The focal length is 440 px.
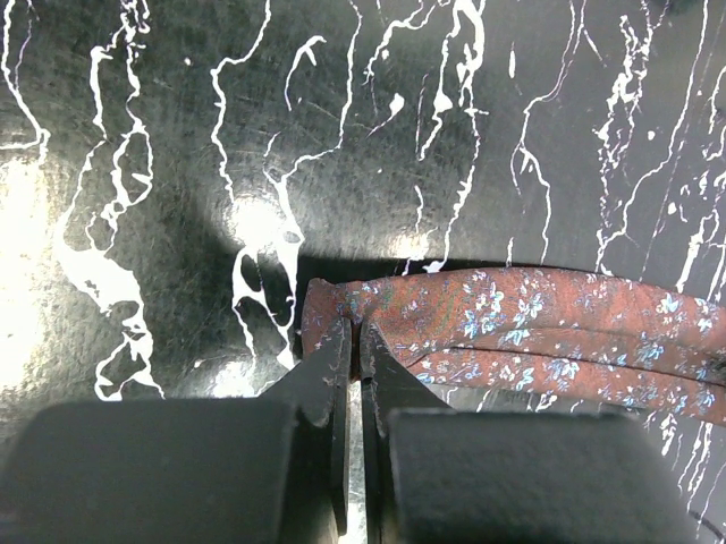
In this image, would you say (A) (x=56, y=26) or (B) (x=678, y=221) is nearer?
(A) (x=56, y=26)

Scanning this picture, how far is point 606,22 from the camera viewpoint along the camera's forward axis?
0.206 meters

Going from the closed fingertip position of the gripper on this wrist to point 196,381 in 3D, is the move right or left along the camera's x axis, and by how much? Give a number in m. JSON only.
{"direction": "left", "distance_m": 0.060}

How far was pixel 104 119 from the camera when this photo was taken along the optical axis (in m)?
0.133

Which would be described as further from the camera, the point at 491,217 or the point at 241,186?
the point at 491,217

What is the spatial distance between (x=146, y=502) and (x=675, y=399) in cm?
32.8

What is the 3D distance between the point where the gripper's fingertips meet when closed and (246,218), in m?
0.057

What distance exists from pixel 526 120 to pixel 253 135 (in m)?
0.123

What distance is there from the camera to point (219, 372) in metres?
0.164

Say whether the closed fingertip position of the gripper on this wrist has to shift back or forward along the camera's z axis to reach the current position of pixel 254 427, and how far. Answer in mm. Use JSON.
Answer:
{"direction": "back", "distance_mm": 108}

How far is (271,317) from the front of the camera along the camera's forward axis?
168 mm

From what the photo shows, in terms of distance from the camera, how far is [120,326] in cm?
14.7

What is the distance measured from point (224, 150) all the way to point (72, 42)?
5.0 cm

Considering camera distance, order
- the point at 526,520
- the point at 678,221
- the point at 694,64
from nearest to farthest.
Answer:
1. the point at 526,520
2. the point at 694,64
3. the point at 678,221

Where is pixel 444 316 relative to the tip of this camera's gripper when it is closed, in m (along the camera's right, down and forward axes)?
(0.034, -0.003, 0.030)

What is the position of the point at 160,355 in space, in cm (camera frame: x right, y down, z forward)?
(-7.1, 2.8, 15.4)

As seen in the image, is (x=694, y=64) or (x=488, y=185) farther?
(x=694, y=64)

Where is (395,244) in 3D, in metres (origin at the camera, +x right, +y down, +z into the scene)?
(0.013, -0.013, 0.184)

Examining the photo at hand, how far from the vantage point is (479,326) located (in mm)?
189

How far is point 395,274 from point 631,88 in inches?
6.22

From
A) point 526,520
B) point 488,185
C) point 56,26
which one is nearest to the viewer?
point 526,520

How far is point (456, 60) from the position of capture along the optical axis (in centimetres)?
17.8

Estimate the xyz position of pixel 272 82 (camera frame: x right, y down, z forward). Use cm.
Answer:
(-3.1, -6.6, 15.1)

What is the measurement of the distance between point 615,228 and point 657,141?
53mm

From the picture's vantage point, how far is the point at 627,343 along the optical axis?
0.787ft

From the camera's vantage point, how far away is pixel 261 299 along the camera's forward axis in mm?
165

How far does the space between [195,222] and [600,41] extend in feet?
0.660
